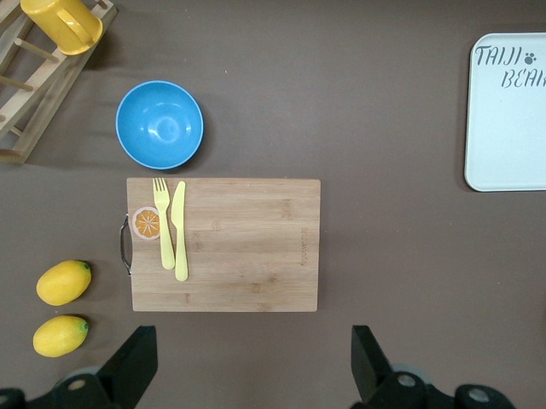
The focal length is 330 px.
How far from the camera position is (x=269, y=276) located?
22.90 inches

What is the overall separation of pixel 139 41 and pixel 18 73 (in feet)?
0.680

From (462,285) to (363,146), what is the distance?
12.65 inches

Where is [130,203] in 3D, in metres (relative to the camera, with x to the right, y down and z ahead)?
(-0.246, -0.008, 0.559)

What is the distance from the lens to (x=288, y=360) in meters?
0.616

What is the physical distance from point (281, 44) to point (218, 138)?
0.189m

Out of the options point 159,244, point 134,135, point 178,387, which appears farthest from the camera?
point 178,387

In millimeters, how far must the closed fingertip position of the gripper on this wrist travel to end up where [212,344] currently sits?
494

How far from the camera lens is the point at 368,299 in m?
0.608

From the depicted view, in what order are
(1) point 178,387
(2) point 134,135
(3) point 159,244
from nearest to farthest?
(2) point 134,135 → (3) point 159,244 → (1) point 178,387

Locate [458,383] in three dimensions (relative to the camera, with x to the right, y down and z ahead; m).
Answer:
(0.354, 0.340, 0.634)

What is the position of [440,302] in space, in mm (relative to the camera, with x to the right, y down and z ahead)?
(308, 177, 613)

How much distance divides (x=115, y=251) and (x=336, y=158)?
42.2 centimetres

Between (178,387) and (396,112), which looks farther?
(178,387)

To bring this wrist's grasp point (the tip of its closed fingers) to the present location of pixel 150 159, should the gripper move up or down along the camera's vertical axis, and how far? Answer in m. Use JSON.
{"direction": "up", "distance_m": 0.140}

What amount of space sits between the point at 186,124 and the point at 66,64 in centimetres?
19.8

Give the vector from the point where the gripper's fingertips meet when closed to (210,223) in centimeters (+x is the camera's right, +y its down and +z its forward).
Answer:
(-10.2, -3.6, 40.3)

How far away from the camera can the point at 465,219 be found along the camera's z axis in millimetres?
597

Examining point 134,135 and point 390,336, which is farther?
point 390,336

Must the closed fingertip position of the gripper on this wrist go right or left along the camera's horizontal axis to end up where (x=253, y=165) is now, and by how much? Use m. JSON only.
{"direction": "left", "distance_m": 0.028}

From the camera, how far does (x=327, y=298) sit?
0.605 m

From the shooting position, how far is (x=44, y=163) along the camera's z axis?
1.838 ft

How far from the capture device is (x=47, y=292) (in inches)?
20.67

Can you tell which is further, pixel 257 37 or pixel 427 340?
pixel 427 340

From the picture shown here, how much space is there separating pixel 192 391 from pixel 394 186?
0.533 m

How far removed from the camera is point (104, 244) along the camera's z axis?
580 mm

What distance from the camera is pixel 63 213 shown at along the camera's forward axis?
57.1 centimetres
